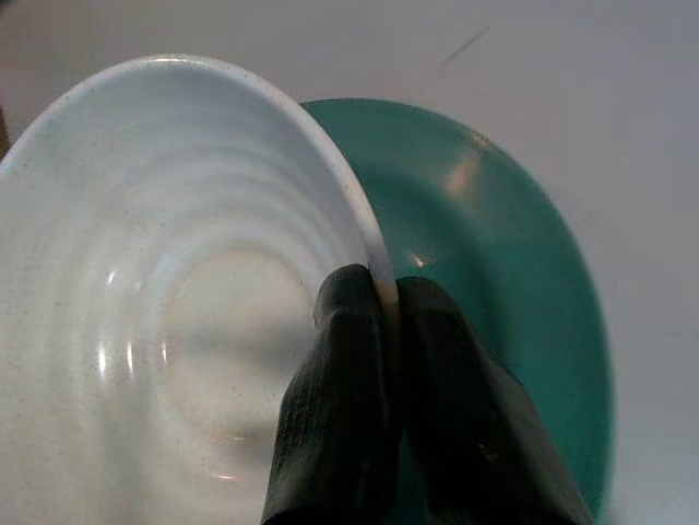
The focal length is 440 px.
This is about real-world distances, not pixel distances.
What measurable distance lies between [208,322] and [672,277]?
0.150m

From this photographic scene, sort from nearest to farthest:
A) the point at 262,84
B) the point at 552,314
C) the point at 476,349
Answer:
the point at 476,349 → the point at 262,84 → the point at 552,314

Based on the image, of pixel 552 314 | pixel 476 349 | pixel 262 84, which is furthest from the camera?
pixel 552 314

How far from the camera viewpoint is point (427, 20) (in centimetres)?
22.5

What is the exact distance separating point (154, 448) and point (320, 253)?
93 mm

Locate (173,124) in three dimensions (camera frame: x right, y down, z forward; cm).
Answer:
(-5.3, -4.0, 13.1)

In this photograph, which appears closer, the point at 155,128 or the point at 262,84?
the point at 262,84

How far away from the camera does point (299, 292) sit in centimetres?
13.7

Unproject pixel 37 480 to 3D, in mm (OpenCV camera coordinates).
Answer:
(-103, 73, 145)

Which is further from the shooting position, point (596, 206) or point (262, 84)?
point (596, 206)

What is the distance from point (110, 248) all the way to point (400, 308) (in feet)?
0.403

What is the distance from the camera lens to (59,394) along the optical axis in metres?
0.156

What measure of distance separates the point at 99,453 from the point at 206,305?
0.063m

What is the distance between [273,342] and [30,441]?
0.091 meters

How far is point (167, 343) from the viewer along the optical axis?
0.159 m

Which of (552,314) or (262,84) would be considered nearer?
(262,84)

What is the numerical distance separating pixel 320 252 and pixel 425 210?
5.0cm

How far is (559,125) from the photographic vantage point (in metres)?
0.163

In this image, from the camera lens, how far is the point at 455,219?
0.500 ft

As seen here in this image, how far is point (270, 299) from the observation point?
0.464ft

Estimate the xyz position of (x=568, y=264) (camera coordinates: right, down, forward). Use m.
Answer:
(0.068, 0.002, 0.137)

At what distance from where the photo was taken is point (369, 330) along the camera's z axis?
2.77 inches

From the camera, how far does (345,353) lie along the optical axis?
6.6 centimetres
